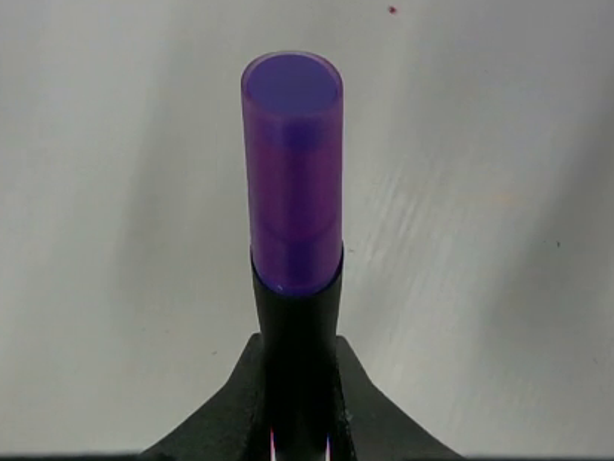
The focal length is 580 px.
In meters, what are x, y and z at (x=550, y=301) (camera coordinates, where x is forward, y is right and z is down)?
(0.210, 0.089, 0.026)

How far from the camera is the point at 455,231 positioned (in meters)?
0.23

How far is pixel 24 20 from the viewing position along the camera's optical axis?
1.077 ft

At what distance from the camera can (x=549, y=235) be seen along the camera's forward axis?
21.0 centimetres

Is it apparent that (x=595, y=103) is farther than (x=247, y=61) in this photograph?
No

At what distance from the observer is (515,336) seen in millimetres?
216

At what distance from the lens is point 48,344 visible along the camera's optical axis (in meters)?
0.33

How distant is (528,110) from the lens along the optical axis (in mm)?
213

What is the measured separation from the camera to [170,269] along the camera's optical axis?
289mm

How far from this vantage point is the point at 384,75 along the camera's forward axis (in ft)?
0.78

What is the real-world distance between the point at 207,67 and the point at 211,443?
224 mm

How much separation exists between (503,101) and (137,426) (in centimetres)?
23.8

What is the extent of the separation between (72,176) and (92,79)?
0.172 ft

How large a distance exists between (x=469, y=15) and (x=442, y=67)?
2.1cm

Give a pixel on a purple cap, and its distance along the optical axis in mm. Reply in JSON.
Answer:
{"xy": [292, 186], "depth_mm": 85}

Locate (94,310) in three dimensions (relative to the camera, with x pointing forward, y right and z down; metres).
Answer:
(0.313, -0.115, 0.043)

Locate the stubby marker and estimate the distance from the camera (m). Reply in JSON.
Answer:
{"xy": [295, 341], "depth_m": 0.105}

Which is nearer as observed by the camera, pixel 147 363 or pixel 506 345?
pixel 506 345

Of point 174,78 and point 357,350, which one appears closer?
point 357,350
